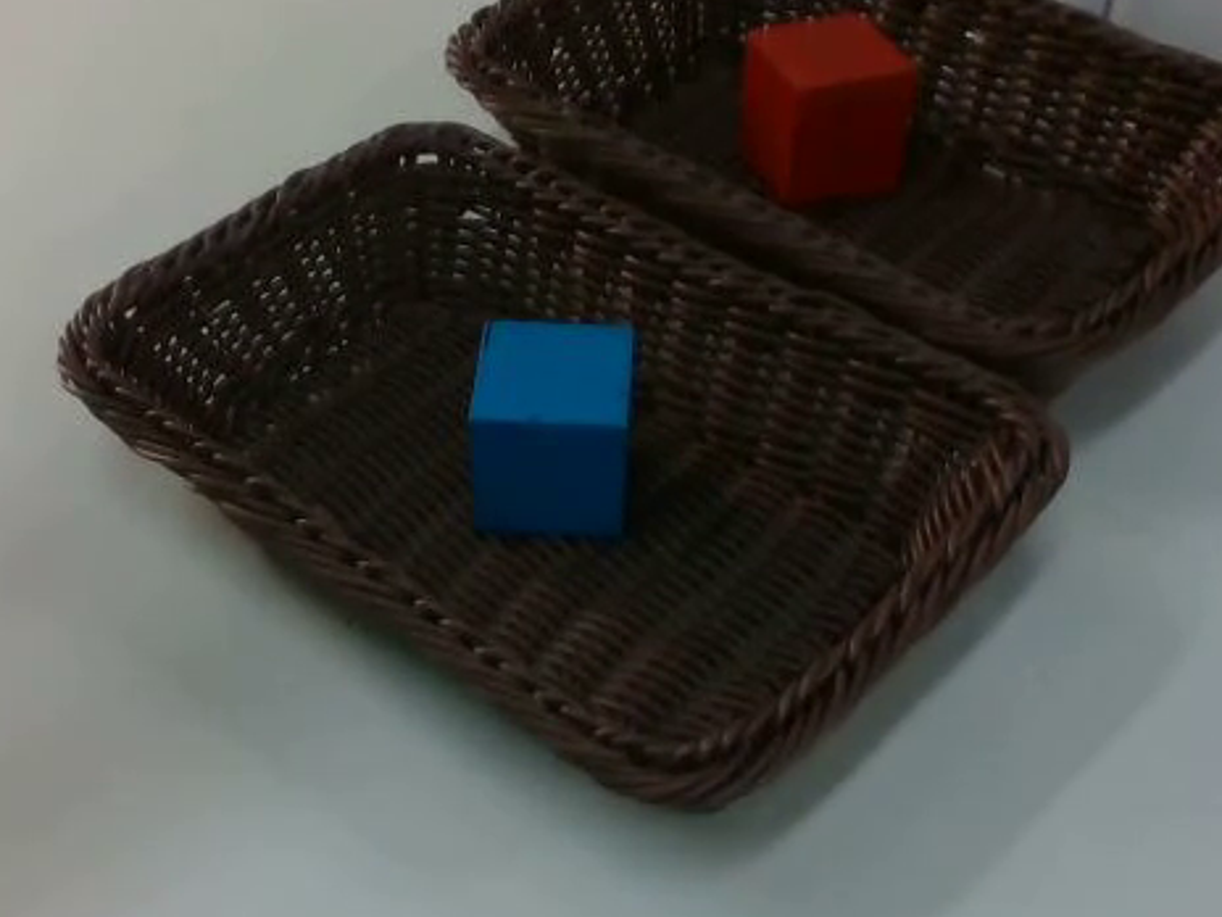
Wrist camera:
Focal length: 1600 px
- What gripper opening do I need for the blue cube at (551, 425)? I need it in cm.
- 4.9 cm
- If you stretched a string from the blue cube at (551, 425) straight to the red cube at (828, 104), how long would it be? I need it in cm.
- 20.4 cm
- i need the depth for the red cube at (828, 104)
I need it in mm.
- 605 mm
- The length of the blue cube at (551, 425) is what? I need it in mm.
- 70 mm
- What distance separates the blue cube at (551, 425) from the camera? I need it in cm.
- 49.9 cm
